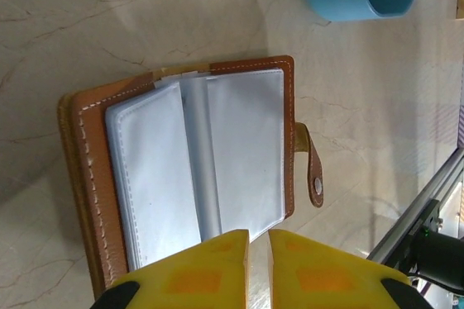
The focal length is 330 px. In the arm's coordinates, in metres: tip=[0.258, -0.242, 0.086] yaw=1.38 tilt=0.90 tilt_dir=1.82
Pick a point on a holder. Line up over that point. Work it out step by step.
Holder: pixel (203, 164)
Where the gripper would land: (167, 209)
Offset right in the picture ≈ 0.027 m
Offset up in the picture ≈ 0.010 m
Picture right, in the arm's axes = (cos(yaw), sin(yaw)) = (cos(1.38), sin(1.38)) = (0.190, 0.982)
Picture up, in the arm's axes = (-sin(yaw), cos(yaw)) = (-0.982, 0.190)
Move = offset right · picture right + offset up · picture up = 0.027 · (0.190, 0.982) + 0.010 · (-0.982, 0.190) = (-0.005, 0.028) m
Target = tip + move = (0.258, -0.242) + (-0.005, 0.028) = (0.253, -0.214) m
Distance to move = √((-0.005)² + 0.028²) = 0.028 m
Lined up before moving (within 0.02 m)? 0.028 ≥ 0.02, so no
